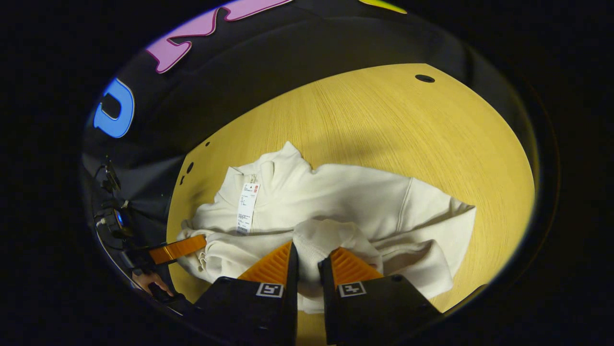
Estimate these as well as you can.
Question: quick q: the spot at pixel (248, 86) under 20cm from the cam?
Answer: No

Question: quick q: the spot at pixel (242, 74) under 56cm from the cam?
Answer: Yes

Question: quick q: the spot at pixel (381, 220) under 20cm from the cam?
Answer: Yes

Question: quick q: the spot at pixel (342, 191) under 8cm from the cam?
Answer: No

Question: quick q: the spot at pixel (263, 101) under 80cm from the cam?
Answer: Yes

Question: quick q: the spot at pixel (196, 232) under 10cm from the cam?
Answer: No

